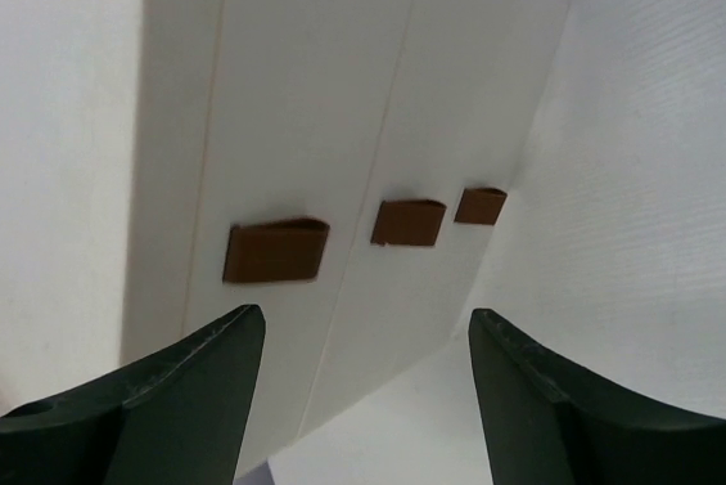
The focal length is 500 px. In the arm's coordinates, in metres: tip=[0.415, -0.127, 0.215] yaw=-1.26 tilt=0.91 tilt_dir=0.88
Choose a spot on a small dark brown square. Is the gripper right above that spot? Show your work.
Small dark brown square: at (479, 209)
Spot straight below the gripper: (560, 246)
Error right in the image ≈ -0.036 m
Error up in the image ≈ 0.024 m
Image right, in the arm's axes = (cos(yaw), sin(yaw)) = (cos(-1.26), sin(-1.26)) = (0.306, -0.952)
Image up, in the arm's axes = (-sin(yaw), cos(yaw)) = (0.952, 0.306)
Move = error right · image right + error up · image up = -0.036 · (0.306, -0.952) + 0.024 · (0.952, 0.306) = (0.012, 0.042) m
Goal = tip + move = (0.415, -0.127) + (0.012, 0.042) = (0.427, -0.085) m
Length of the move = √(0.012² + 0.042²) = 0.044 m
Lined up (within 0.02 m)? 0.044 ≥ 0.02, so no
